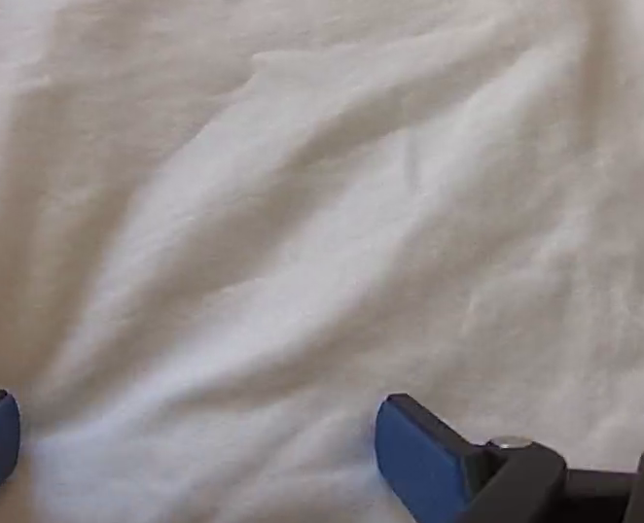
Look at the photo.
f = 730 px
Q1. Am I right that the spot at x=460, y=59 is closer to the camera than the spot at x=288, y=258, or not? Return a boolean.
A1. false

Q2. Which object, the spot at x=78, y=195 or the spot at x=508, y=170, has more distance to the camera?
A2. the spot at x=508, y=170

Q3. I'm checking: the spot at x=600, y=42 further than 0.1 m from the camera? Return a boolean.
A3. true

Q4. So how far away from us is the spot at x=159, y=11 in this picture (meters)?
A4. 0.207 m

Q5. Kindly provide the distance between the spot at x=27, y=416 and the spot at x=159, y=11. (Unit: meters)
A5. 0.128 m

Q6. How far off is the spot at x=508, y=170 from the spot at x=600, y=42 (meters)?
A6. 0.079 m

